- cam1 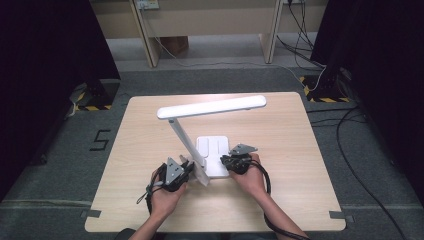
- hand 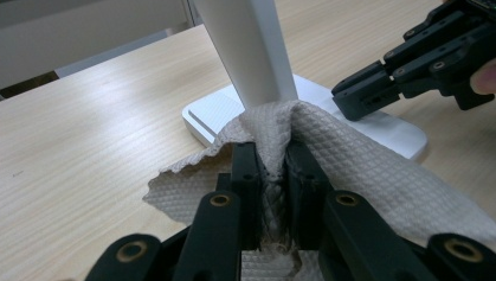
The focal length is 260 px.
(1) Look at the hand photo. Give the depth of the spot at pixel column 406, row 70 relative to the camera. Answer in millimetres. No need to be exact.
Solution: 162mm
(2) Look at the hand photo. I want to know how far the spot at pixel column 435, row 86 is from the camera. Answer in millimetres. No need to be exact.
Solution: 153mm
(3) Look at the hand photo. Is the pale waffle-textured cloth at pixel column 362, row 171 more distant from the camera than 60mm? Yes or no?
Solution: yes
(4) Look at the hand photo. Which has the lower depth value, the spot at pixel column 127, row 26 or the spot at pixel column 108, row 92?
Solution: the spot at pixel column 108, row 92
